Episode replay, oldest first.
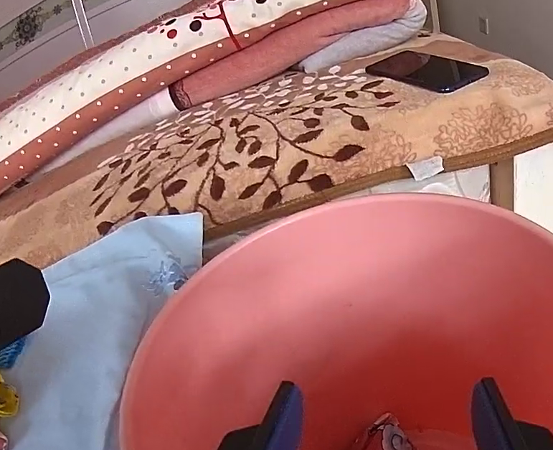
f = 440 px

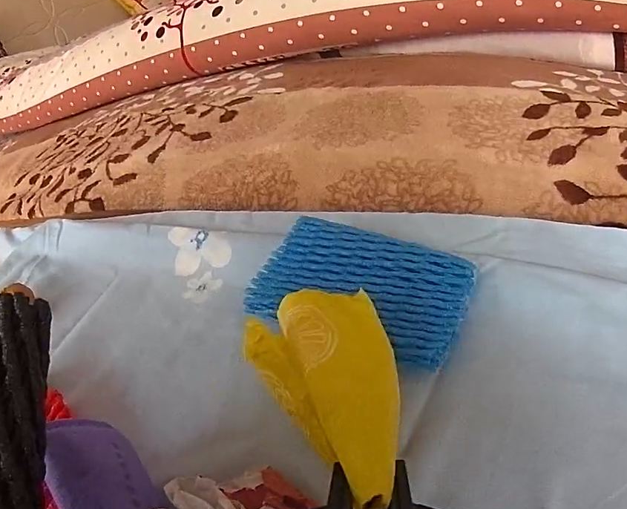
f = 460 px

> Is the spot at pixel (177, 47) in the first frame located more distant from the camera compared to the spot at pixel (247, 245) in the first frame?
yep
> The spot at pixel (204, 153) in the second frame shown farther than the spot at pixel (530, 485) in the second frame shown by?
Depth difference is 10.0 in.
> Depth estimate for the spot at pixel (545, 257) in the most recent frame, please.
7.4 in.
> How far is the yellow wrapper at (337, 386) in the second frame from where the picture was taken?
Around 4.7 in.
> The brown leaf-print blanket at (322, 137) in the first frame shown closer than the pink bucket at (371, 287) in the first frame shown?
nope
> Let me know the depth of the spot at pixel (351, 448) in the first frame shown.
About 13.1 in.
